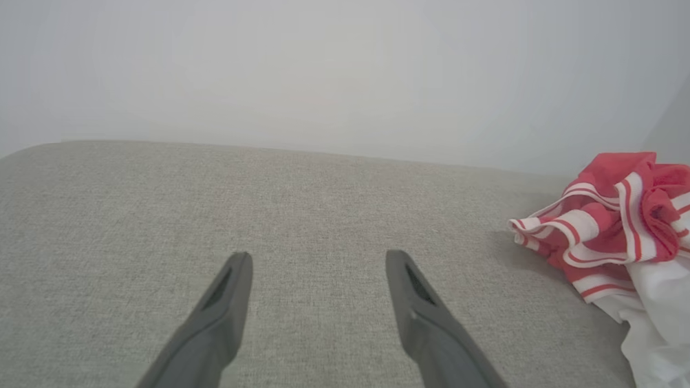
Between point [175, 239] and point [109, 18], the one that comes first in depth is point [175, 239].
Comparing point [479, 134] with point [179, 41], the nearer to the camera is point [179, 41].
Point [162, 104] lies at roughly 0.537 meters from the camera.
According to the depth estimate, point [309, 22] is 0.499 meters from the camera.
